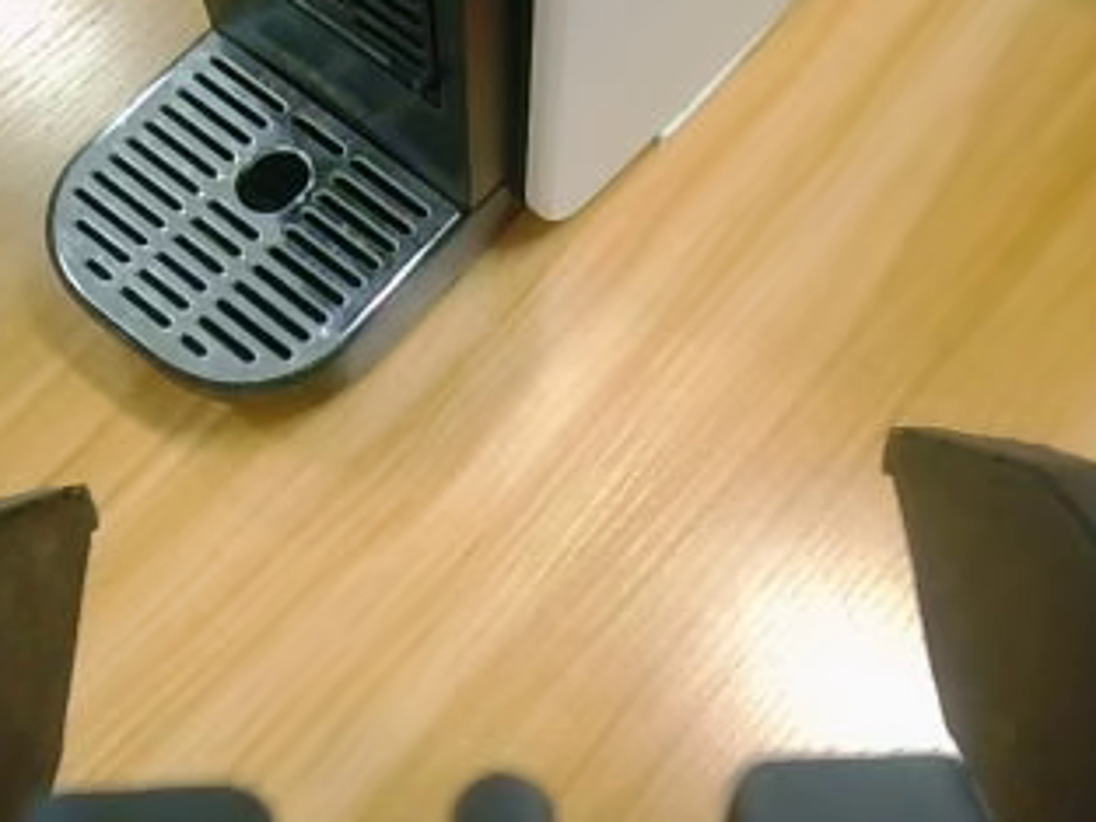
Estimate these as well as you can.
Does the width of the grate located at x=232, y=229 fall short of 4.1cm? no
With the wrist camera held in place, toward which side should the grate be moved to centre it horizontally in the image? right
